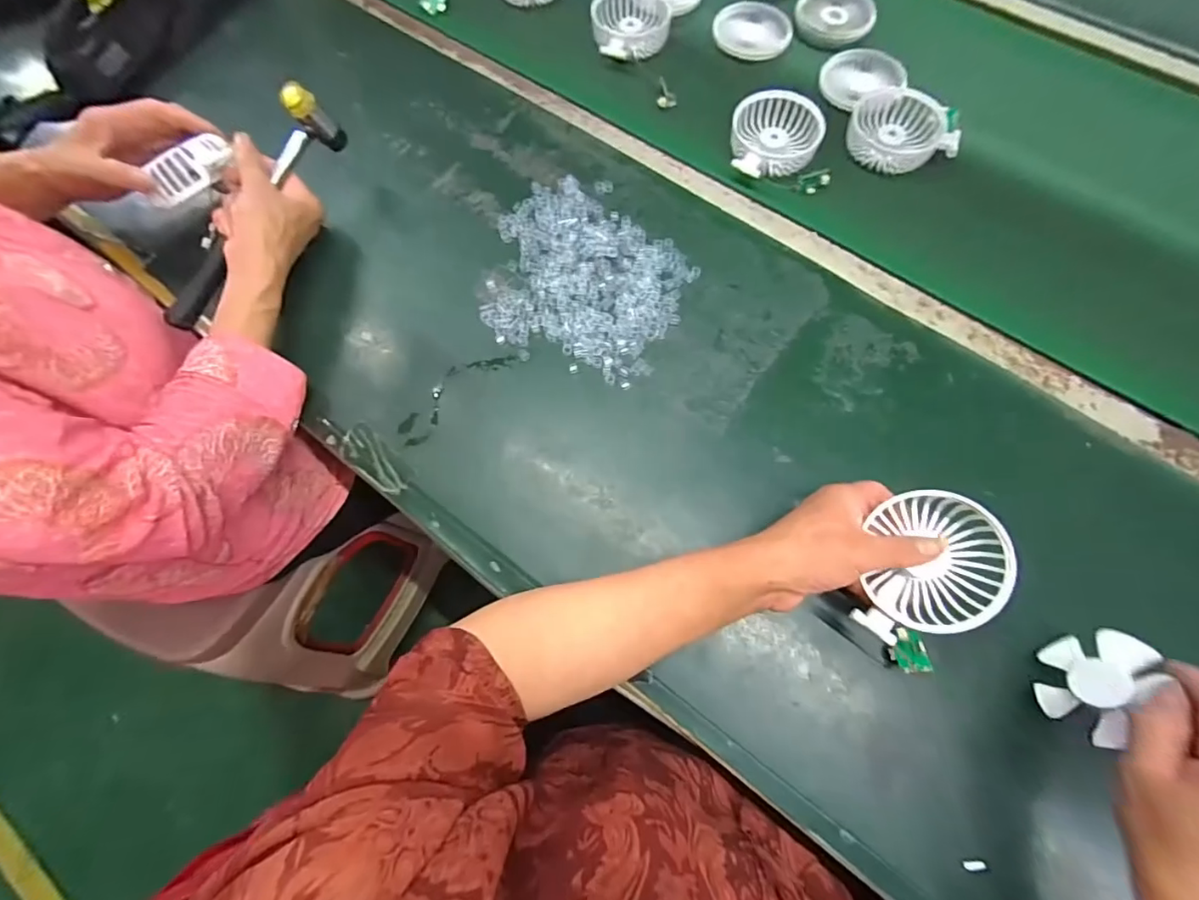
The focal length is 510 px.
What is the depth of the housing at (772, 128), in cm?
52.6
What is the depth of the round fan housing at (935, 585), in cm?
34.6
